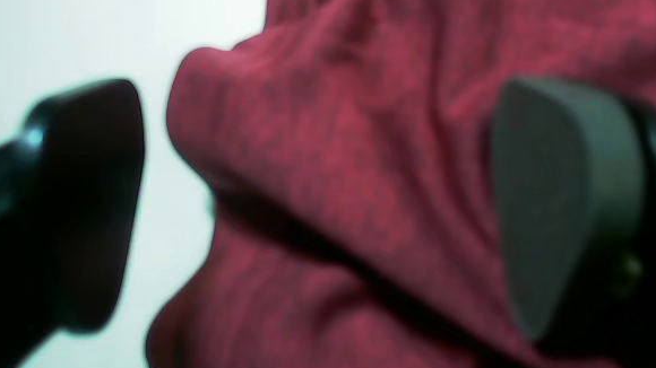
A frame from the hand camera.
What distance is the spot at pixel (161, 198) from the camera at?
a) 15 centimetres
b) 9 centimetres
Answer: a
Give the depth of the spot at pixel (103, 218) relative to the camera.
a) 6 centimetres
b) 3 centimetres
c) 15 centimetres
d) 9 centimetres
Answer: d
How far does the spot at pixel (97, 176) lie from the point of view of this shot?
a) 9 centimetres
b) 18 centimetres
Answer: a
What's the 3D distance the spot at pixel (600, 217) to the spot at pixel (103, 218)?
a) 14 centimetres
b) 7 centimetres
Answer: b
